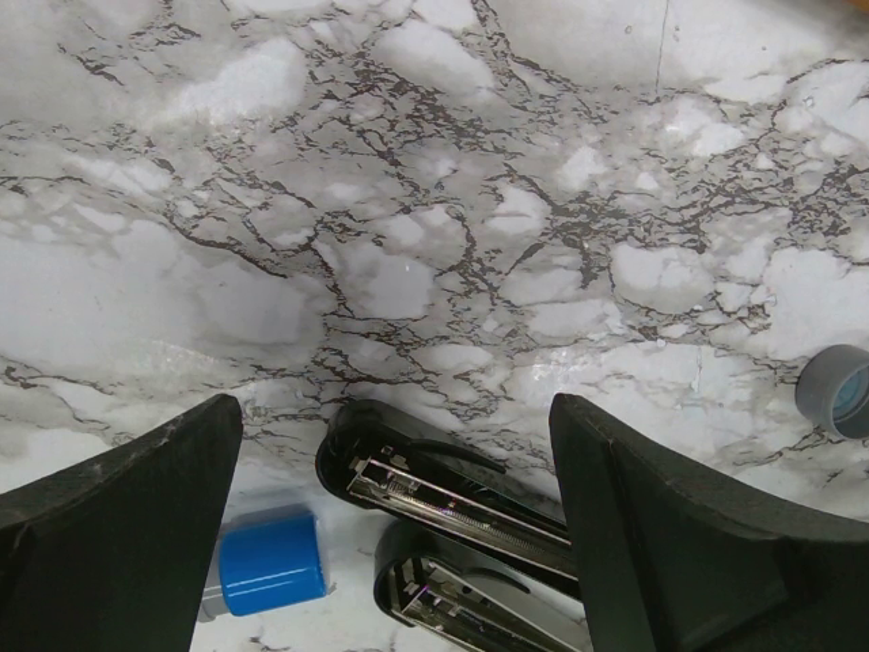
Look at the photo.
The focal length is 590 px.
how much further does the gripper need to advance to be level with the grey cup-like cap seen at (850, 383)
4.6 centimetres.

how far is the hand from the small blue cap seen at (270, 557) at the finger tips
7.8 centimetres.

How much do the fingers need to go left or right to get in line with the grey cup-like cap seen at (850, 383)?
Right: 17.1 centimetres.

